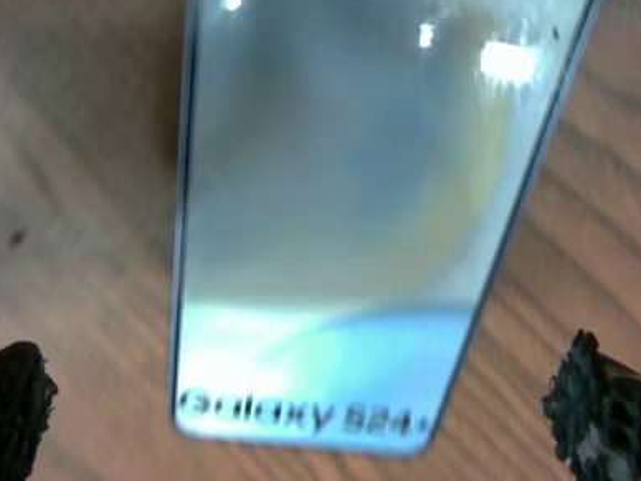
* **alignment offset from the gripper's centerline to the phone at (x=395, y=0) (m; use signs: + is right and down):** [+0.017, -0.059]
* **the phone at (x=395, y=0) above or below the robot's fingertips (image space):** above
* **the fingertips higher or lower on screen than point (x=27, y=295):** lower
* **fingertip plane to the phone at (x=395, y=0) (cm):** 3.5
